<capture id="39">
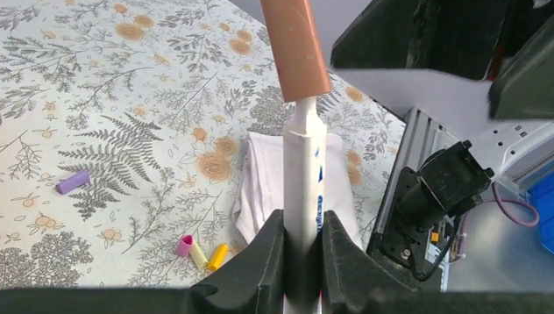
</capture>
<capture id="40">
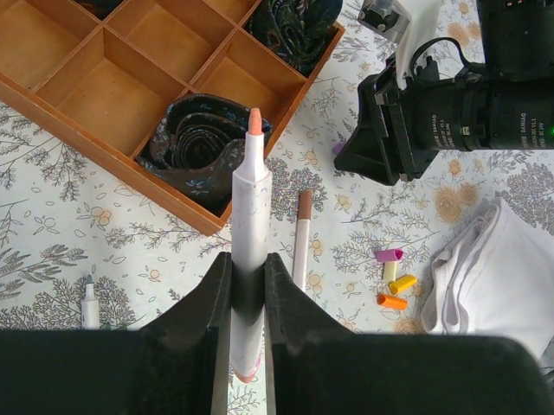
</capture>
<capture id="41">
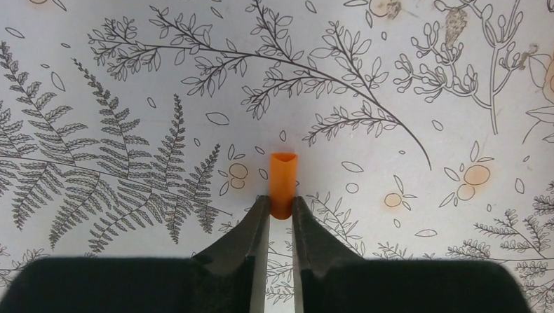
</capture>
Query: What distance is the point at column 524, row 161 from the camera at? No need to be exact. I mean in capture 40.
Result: 554 mm
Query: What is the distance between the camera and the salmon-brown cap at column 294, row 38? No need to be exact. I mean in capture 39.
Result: 96 mm
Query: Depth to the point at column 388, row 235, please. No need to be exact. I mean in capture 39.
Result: 536 mm
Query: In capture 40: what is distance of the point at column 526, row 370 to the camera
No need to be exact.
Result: 34 mm
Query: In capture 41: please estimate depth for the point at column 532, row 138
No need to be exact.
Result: 140 mm
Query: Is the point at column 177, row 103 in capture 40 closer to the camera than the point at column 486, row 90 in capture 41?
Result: no
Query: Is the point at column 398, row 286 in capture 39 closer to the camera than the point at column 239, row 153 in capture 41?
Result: yes
